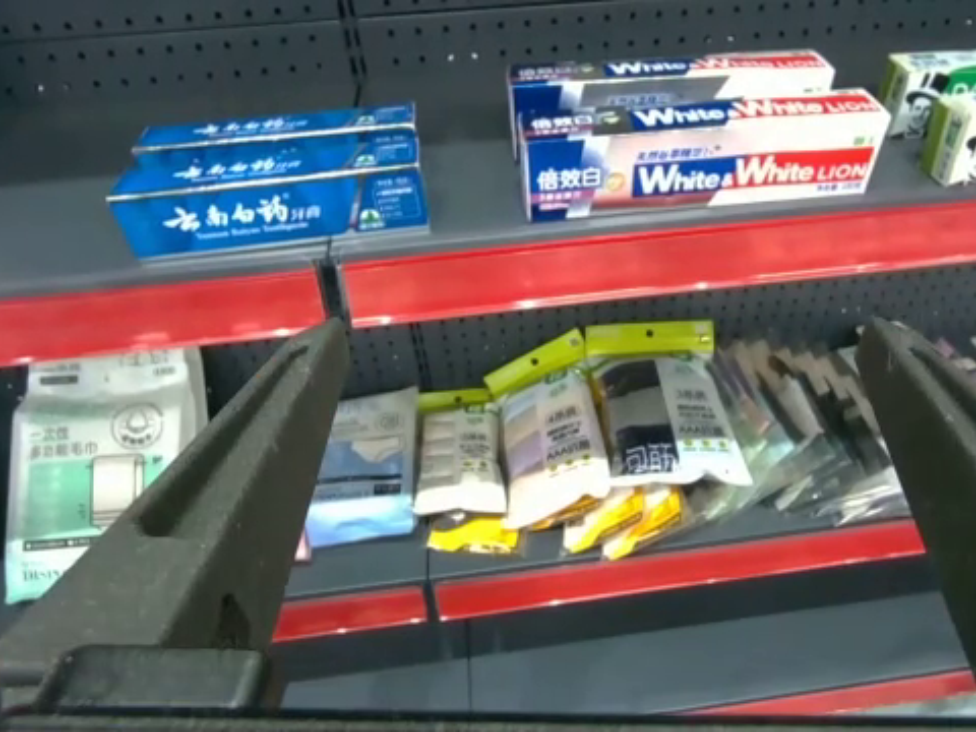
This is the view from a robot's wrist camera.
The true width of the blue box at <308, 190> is 0.063 metres.
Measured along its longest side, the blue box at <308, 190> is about 0.177 metres.
